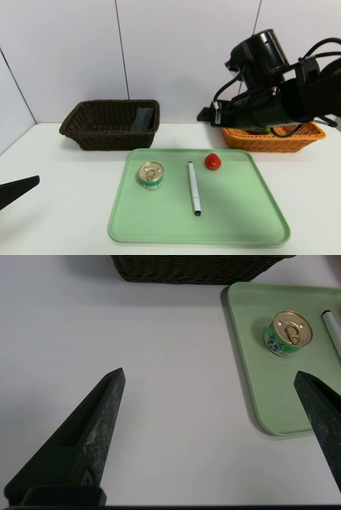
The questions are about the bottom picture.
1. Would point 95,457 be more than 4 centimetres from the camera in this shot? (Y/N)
Y.
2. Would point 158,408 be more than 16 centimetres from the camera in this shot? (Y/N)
Y.
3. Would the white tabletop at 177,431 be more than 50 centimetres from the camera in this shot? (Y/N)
N.
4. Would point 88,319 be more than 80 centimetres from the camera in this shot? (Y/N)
N.
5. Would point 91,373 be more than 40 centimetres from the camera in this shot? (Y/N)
N.
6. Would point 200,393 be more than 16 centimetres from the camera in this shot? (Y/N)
Y.
